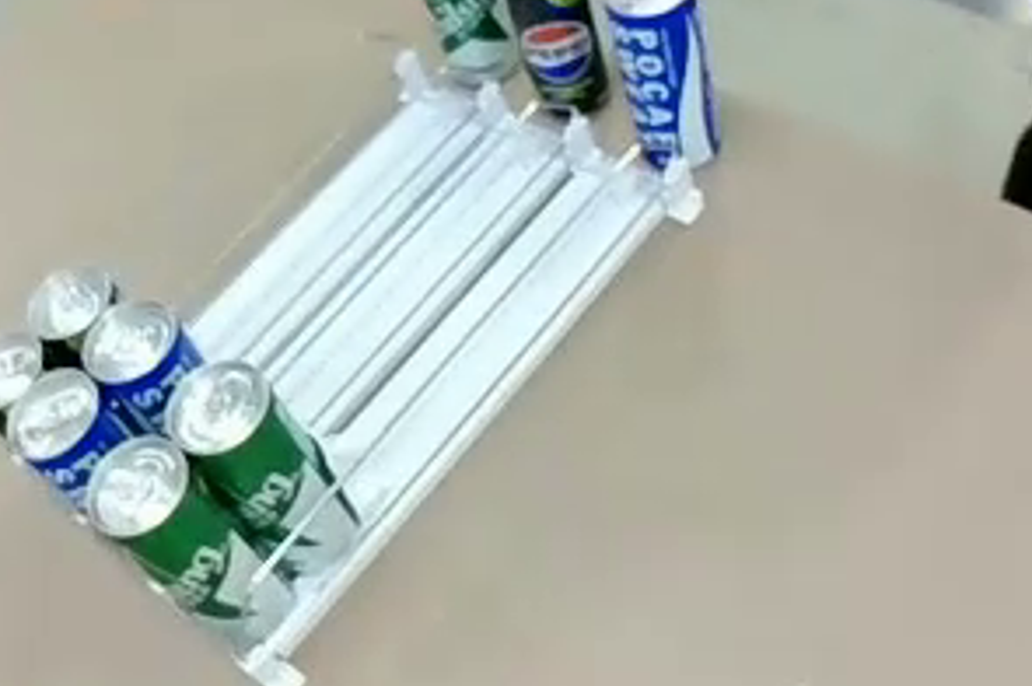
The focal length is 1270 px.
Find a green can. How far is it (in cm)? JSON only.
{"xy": [232, 425], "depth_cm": 57.0}
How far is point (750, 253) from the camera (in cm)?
72.3
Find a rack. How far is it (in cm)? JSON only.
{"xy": [404, 302], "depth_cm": 76.6}
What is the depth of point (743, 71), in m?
2.033
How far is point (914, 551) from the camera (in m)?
0.591
